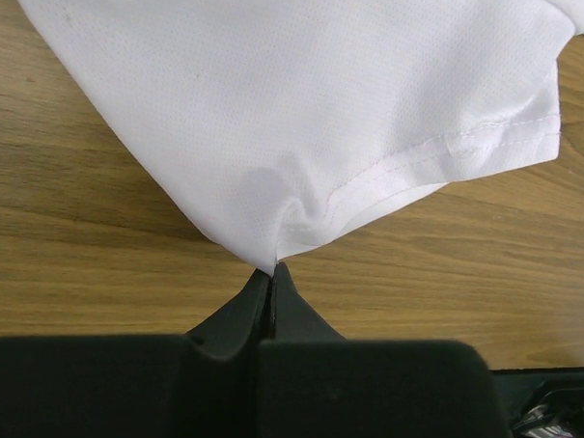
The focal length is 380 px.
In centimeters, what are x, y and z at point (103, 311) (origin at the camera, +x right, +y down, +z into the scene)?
(-8.2, 4.0, 16.1)

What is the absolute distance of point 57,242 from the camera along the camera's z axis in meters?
0.138

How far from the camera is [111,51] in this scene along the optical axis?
106 mm

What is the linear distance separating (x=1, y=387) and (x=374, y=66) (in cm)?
13.3

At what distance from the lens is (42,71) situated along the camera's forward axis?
0.355ft

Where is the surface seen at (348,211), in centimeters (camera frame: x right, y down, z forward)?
(2.5, -0.3, 16.4)

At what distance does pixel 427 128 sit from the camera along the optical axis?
0.472 ft

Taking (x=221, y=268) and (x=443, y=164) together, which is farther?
(x=221, y=268)

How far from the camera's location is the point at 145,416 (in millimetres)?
30

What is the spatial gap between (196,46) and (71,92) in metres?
0.040

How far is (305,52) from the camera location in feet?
0.405

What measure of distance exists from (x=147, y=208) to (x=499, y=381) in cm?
33.9

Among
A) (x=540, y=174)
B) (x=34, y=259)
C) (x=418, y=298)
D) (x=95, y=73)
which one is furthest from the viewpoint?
(x=418, y=298)

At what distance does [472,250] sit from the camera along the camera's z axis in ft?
0.704

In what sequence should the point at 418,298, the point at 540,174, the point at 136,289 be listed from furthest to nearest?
the point at 418,298 → the point at 540,174 → the point at 136,289

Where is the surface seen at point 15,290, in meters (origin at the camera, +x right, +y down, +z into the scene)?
(-0.107, 0.028, 0.143)

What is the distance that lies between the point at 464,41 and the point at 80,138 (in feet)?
0.433

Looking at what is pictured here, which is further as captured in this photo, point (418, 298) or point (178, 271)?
point (418, 298)

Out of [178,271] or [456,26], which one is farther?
[178,271]

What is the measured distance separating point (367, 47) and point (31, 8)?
0.098 meters

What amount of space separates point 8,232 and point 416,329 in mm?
222

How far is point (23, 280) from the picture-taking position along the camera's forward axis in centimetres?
14.2

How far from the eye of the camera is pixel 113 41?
0.344 ft
